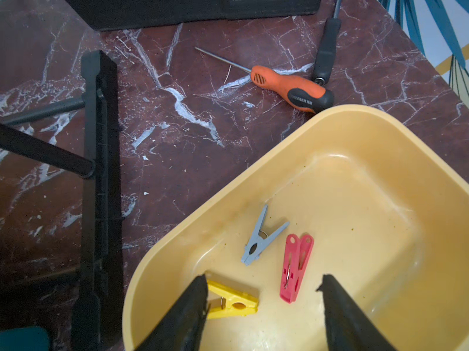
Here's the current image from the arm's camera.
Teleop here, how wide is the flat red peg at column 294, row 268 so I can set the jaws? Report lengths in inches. 0.8in.
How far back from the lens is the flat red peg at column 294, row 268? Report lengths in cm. 17.8cm.
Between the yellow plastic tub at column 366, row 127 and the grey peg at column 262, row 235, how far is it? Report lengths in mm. 133mm.
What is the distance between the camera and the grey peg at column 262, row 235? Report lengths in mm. 196mm.
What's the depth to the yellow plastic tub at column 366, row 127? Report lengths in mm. 171mm.
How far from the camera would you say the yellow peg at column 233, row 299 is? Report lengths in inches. 6.9in.
